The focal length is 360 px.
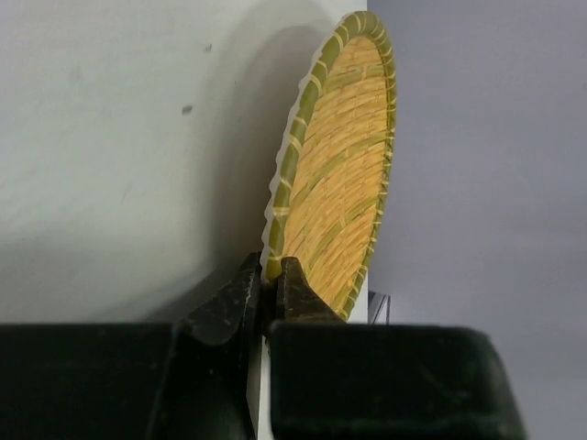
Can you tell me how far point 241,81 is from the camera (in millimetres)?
128

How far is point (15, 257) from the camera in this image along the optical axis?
7.2 centimetres

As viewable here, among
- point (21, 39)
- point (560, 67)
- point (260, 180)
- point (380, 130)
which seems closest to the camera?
point (21, 39)

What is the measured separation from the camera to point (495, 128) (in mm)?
299

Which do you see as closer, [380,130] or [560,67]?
[380,130]

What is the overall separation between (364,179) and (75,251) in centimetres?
18.9

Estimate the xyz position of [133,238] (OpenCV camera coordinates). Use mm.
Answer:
(-41, 4, 97)

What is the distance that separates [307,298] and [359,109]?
0.466 feet

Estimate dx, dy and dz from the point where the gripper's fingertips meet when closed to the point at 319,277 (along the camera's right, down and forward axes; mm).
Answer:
(24, 14, 60)

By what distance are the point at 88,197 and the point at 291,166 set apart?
0.06 meters

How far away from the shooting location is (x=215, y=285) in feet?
0.44

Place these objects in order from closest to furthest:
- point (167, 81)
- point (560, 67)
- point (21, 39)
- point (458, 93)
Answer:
point (21, 39) < point (167, 81) < point (560, 67) < point (458, 93)

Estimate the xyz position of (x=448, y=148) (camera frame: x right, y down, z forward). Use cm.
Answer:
(14.6, -6.8, 32.4)

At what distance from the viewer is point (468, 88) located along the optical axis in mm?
292

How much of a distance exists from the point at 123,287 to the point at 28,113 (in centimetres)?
4.7

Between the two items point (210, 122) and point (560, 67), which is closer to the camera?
point (210, 122)

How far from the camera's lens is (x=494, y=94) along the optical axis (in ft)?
0.94

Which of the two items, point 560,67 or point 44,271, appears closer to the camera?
point 44,271

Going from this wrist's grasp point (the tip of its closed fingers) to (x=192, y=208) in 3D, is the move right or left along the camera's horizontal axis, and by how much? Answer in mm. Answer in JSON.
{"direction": "left", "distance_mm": 25}

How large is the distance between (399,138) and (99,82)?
300 mm

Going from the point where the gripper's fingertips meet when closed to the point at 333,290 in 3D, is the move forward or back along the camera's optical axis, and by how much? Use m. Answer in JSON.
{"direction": "forward", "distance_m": 0.080}

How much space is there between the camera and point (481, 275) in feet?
1.24

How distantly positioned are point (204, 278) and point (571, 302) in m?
0.38

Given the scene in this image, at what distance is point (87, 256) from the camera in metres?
0.09

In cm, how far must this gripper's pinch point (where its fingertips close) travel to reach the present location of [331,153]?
7.3

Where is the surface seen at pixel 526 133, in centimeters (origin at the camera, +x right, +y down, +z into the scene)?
(19.6, -7.3, 29.0)

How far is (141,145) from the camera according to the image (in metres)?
0.10
